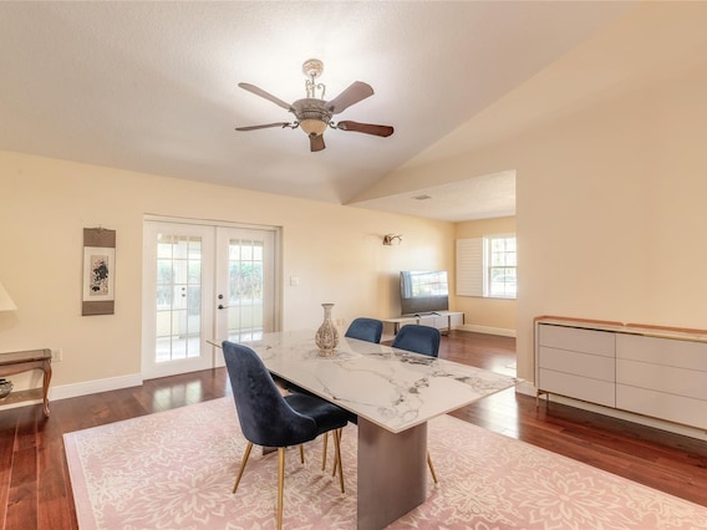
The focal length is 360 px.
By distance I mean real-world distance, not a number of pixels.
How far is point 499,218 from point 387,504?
21.1 feet

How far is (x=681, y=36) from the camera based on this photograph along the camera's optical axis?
2546 mm

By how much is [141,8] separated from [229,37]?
515mm

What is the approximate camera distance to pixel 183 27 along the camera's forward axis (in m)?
2.37

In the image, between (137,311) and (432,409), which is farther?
(137,311)

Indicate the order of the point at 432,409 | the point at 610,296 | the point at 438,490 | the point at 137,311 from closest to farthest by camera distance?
1. the point at 432,409
2. the point at 438,490
3. the point at 610,296
4. the point at 137,311

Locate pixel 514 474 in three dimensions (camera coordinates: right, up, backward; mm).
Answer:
(1024, -1331, -2250)

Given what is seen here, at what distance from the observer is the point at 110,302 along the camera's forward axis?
154 inches

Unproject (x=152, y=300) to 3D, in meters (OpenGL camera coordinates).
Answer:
(-2.40, -0.42, -4.33)

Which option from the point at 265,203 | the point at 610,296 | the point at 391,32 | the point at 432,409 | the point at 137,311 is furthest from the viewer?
the point at 265,203

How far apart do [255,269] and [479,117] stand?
3484mm

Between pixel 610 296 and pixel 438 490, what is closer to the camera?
pixel 438 490

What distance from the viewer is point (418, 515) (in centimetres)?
187

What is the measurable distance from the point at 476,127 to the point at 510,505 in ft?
11.2

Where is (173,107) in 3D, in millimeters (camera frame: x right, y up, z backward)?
(-1565, 1373, -3158)

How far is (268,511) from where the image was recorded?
1.93 meters

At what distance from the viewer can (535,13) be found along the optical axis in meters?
2.50

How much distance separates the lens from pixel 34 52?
2468 millimetres

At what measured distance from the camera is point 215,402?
3538 mm

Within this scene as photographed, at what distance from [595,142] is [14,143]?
5.32m

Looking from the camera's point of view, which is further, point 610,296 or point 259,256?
point 259,256

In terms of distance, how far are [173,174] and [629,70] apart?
4611mm

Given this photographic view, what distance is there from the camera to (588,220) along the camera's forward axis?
3.31m
